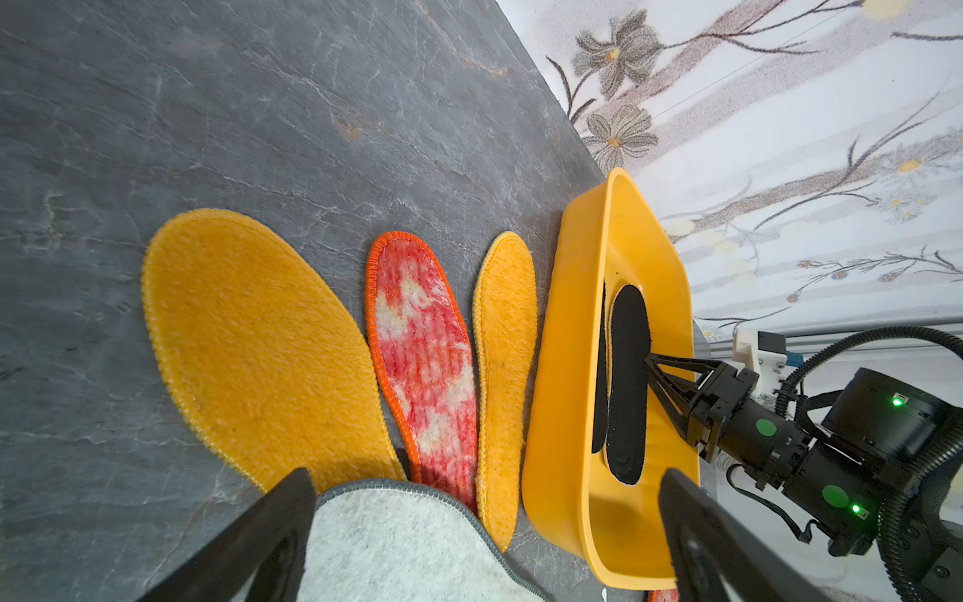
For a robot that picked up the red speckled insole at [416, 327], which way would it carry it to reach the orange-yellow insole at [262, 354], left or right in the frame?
left
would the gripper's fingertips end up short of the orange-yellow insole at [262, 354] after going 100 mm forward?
no
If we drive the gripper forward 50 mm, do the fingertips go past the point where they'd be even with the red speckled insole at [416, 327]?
no
